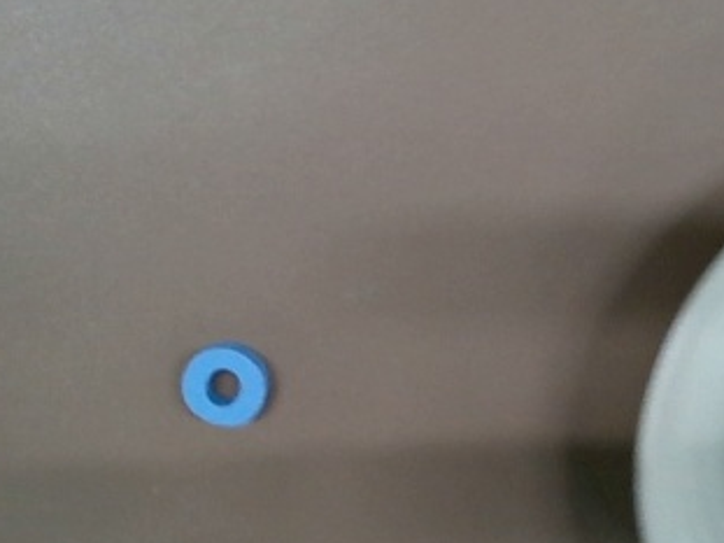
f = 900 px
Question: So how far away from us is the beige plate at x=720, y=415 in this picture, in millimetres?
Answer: 260 mm

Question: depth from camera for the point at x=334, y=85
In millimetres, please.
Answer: 262 mm

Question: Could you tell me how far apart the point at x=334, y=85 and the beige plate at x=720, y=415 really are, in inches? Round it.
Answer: 6 in

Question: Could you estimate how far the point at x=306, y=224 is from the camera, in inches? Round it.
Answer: 11 in

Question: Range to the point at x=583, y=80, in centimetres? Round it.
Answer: 26 cm

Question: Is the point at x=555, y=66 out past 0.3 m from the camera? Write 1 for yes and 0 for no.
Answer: 0

